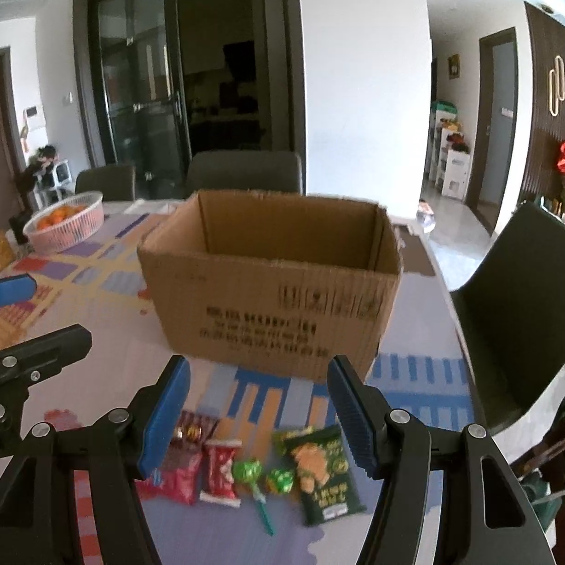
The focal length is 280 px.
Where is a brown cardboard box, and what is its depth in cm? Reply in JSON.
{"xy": [273, 283], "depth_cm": 21.8}
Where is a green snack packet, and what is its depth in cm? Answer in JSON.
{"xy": [329, 497], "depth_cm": 17.7}
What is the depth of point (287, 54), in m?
1.05
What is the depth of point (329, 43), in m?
0.90
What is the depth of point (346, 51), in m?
0.91
